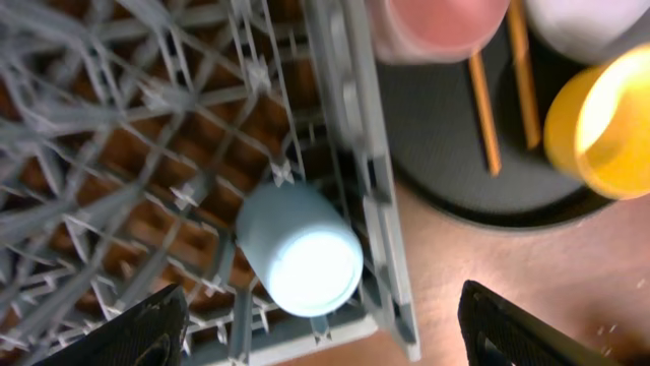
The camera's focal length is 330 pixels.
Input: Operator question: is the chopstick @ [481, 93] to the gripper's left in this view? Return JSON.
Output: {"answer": false}
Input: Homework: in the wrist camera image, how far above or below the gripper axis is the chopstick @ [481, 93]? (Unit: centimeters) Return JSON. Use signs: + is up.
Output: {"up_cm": 1.8}
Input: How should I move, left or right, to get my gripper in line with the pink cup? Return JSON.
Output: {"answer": "right"}
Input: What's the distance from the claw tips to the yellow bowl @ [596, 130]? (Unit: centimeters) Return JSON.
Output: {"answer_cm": 35.1}
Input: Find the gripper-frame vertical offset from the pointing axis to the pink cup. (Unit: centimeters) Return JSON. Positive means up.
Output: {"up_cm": 6.8}
